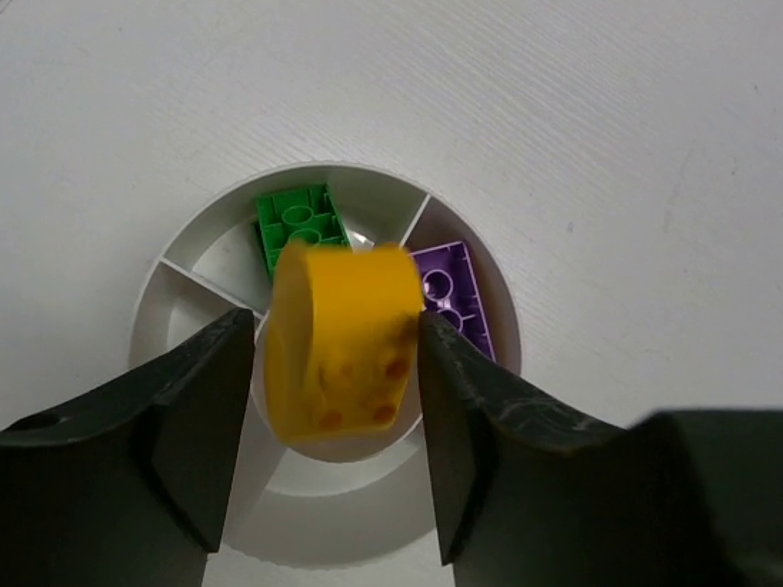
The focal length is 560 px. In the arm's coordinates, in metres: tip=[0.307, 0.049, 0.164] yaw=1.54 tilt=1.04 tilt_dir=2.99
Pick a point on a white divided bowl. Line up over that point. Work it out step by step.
White divided bowl: at (166, 284)
Where the gripper would land: (333, 321)
Offset right in the picture ≈ -0.052 m
Offset up in the picture ≈ 0.014 m
Picture right, in the arm's axes = (cos(yaw), sin(yaw)) = (cos(1.54), sin(1.54)) = (0.031, 1.000)
Picture up, in the arm's axes = (-sin(yaw), cos(yaw)) = (-1.000, 0.031)
Move = offset right · picture right + offset up · picture up = -0.052 · (0.031, 1.000) + 0.014 · (-1.000, 0.031) = (-0.016, -0.052) m
New position = tip + move = (0.307, 0.049) + (-0.016, -0.052) = (0.291, -0.003) m
Distance to move = √((-0.016)² + (-0.052)²) = 0.054 m
Lined up before moving (within 0.02 m)? 0.054 ≥ 0.02, so no
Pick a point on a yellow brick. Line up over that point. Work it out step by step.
Yellow brick: at (339, 346)
Where the gripper would land: (333, 321)
Offset right in the picture ≈ -0.002 m
Offset up in the picture ≈ -0.006 m
Picture right, in the arm's axes = (cos(yaw), sin(yaw)) = (cos(1.54), sin(1.54)) = (0.031, 1.000)
Picture up, in the arm's axes = (-sin(yaw), cos(yaw)) = (-1.000, 0.031)
Move = offset right · picture right + offset up · picture up = -0.002 · (0.031, 1.000) + (-0.006) · (-1.000, 0.031) = (0.006, -0.002) m
New position = tip + move = (0.307, 0.049) + (0.006, -0.002) = (0.313, 0.047) m
Distance to move = √(0.006² + (-0.002)²) = 0.006 m
Lined up before moving (within 0.02 m)? 0.006 < 0.02, so yes
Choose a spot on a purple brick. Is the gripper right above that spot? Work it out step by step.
Purple brick: at (453, 287)
Where the gripper would land: (333, 321)
Offset right in the picture ≈ 0.062 m
Offset up in the picture ≈ 0.016 m
Picture right, in the arm's axes = (cos(yaw), sin(yaw)) = (cos(1.54), sin(1.54)) = (0.031, 1.000)
Picture up, in the arm's axes = (-sin(yaw), cos(yaw)) = (-1.000, 0.031)
Move = offset right · picture right + offset up · picture up = 0.062 · (0.031, 1.000) + 0.016 · (-1.000, 0.031) = (-0.014, 0.062) m
New position = tip + move = (0.307, 0.049) + (-0.014, 0.062) = (0.293, 0.111) m
Distance to move = √((-0.014)² + 0.062²) = 0.064 m
Lined up (within 0.02 m)? 0.064 ≥ 0.02, so no
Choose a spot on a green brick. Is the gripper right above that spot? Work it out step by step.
Green brick: at (296, 223)
Where the gripper would land: (333, 321)
Offset right in the picture ≈ -0.003 m
Offset up in the picture ≈ 0.041 m
Picture right, in the arm's axes = (cos(yaw), sin(yaw)) = (cos(1.54), sin(1.54)) = (0.031, 1.000)
Picture up, in the arm's axes = (-sin(yaw), cos(yaw)) = (-1.000, 0.031)
Move = offset right · picture right + offset up · picture up = -0.003 · (0.031, 1.000) + 0.041 · (-1.000, 0.031) = (-0.041, -0.002) m
New position = tip + move = (0.307, 0.049) + (-0.041, -0.002) = (0.266, 0.047) m
Distance to move = √((-0.041)² + (-0.002)²) = 0.041 m
Lined up (within 0.02 m)? 0.041 ≥ 0.02, so no
